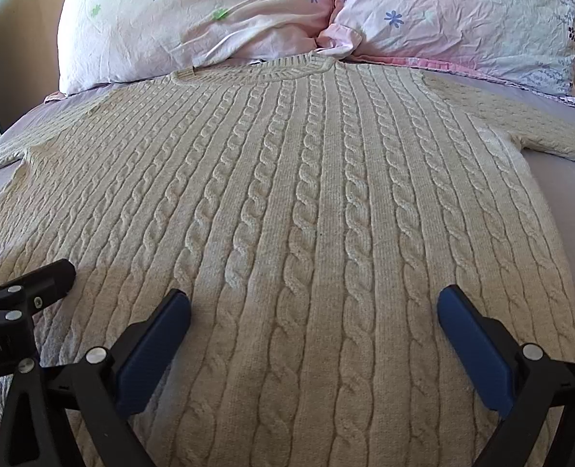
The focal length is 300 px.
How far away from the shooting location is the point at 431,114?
8.63 inches

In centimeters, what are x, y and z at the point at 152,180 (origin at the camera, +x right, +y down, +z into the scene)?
(-9.0, -3.3, 18.1)

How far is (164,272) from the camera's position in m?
0.129

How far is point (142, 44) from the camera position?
334 millimetres

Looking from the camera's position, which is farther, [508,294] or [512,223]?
[512,223]

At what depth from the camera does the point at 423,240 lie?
0.431 ft

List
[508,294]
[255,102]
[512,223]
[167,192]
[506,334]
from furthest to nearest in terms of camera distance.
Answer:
[255,102], [167,192], [512,223], [508,294], [506,334]

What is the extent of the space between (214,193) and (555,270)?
0.192 meters

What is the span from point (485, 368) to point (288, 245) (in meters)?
0.096

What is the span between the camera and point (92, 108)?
29.8 centimetres

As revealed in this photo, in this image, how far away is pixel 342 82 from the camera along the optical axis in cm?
27.7

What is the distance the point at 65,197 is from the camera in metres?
0.179

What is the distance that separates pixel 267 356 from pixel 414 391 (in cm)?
5.4

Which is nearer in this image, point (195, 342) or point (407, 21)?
point (195, 342)

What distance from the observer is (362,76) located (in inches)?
11.42

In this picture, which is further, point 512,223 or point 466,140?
point 466,140

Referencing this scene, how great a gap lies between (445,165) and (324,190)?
0.280ft

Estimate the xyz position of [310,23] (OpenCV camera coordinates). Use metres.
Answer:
(0.026, -0.290, 0.337)

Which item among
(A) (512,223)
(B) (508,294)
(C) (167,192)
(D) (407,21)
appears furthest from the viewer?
(D) (407,21)

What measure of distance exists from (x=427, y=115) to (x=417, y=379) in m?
0.213

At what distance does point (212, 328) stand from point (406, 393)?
75mm

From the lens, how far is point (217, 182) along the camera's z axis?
172 millimetres

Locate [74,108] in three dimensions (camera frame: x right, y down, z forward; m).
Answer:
(-0.331, -0.178, 0.335)
